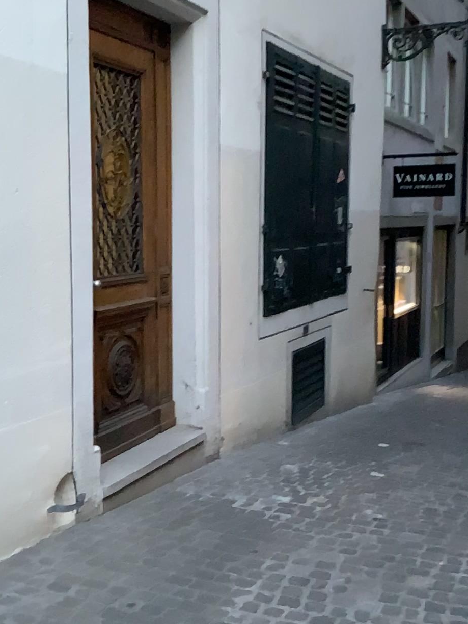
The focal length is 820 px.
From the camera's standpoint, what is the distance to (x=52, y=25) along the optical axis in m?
3.54

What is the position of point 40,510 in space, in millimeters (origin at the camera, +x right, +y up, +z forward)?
(-872, -897, 3714)

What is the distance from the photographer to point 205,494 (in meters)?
4.56

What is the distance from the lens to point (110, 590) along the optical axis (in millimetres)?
3228

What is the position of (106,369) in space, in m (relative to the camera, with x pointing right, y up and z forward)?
(-0.71, -0.31, 4.52)

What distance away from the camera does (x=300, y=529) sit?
404cm

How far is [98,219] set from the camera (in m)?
4.39

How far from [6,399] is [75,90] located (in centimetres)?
141

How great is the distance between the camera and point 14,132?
10.9ft

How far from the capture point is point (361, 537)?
3.96 meters

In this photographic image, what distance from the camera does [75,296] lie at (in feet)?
12.4

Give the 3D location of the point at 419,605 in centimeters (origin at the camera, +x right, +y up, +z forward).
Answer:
(73, -115, 320)

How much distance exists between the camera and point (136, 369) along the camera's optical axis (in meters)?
4.86
